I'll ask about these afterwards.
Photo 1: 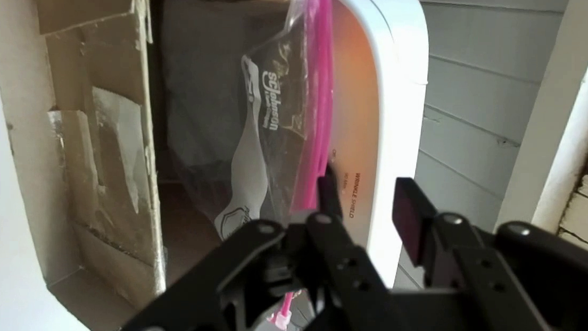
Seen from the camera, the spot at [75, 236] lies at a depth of thirty-one centimetres.
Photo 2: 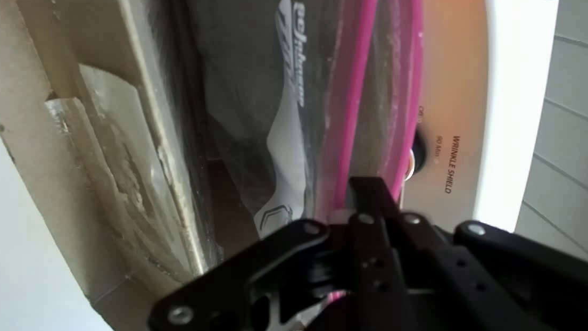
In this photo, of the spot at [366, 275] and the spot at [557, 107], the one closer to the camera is the spot at [366, 275].
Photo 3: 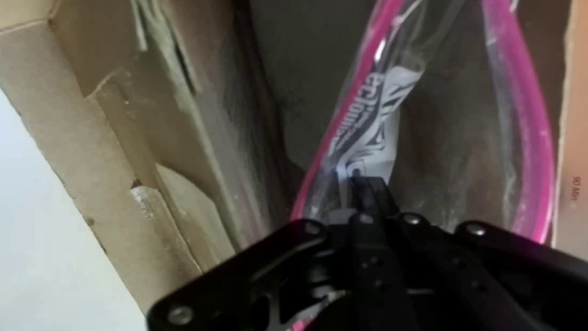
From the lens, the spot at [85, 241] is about thirty-eight centimetres away.
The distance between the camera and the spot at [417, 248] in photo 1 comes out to fourteen centimetres.
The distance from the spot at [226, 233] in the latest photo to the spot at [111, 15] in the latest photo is seven centimetres.
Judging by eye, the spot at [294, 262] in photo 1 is twelve centimetres from the camera.
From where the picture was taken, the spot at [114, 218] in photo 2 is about twenty-three centimetres away.
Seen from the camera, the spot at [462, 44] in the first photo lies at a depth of fifty-nine centimetres.
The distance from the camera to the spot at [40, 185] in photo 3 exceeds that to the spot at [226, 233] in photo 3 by twenty-one centimetres.
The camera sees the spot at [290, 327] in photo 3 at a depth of eleven centimetres.
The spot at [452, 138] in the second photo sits twenty-eight centimetres from the camera.
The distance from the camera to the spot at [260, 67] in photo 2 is thirty centimetres.
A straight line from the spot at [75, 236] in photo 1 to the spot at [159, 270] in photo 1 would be ten centimetres long.
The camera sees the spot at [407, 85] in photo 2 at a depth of sixteen centimetres.
